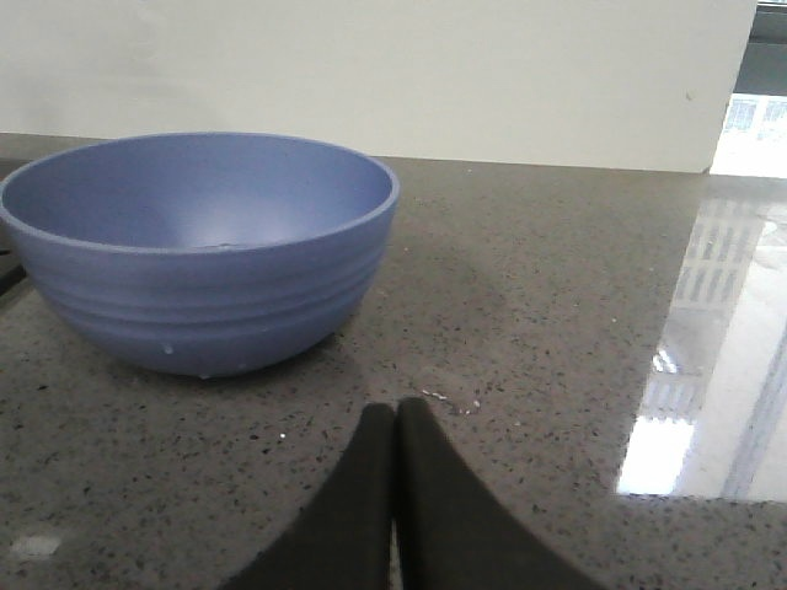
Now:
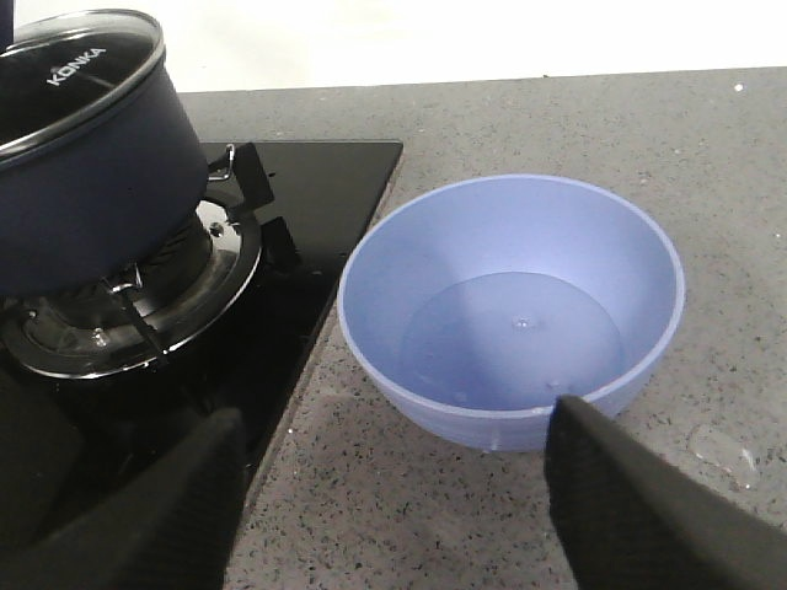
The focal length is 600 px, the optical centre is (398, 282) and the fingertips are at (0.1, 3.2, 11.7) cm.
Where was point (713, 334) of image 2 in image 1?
[440, 306]
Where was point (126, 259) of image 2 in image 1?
out of view
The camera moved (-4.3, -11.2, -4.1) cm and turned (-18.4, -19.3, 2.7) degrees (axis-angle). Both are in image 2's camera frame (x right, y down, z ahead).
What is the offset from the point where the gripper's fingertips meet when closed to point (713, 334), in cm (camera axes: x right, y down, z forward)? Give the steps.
In image 1: (440, 306)
Lens distortion: small
Without the rotation = (440, 306) rotated by (18.4, 19.3, -2.7) degrees = (661, 92)
Parallax in y = 92 - 334 = -242 px
Pixels from centre = 92 - 282 = -190 px
Depth = (focal length · move down - pixels from centre · move ahead) / parallax = (600 · (-11.2) - (-190) · (-4.1)) / (-242) = (-6720 - 779) / (-242) = -7499 / (-242) = 31.0 cm
Right of the camera ≈ 16.1 cm
Down from the camera ≈ 2.7 cm
From the fingertips = (right, down, depth) - fingertips = (16.1, 2.7, 31.0) - (0.1, 3.2, 11.7) = (16.0, -0.5, 19.3) cm
If I closed now, would that point be between the fingertips? no
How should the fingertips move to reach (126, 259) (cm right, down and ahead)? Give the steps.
In image 1: out of view, so can't triangulate
Depth by eye ≈ 32.3 cm
Right of the camera = (x - centre x) · depth / focal length = (126 - 398) · 32.3 / 600 = -14.6 cm
Down from the camera = (y - centre y) · depth / focal length = (259 - 282) · 32.3 / 600 = -1.2 cm
From the fingertips = (right, down, depth) - fingertips = (-14.6, -1.2, 32.3) - (0.1, 3.2, 11.7) = (-14.7, -4.4, 20.6) cm
If I closed now, would that point be between the fingertips? no
